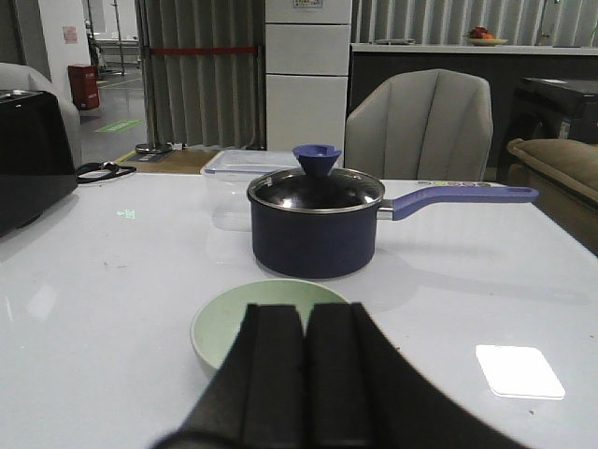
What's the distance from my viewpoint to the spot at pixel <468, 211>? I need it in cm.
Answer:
I'd say 76.9 centimeters.
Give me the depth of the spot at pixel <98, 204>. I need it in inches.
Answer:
30.1 inches.
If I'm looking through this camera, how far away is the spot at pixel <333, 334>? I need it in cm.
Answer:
Depth: 10.3 centimeters.
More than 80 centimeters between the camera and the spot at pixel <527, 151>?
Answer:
Yes
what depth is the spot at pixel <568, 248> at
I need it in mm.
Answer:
The camera is 644 millimeters from the spot at pixel <568, 248>.
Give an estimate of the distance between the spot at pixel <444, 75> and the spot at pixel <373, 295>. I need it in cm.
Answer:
About 125.0 centimeters.
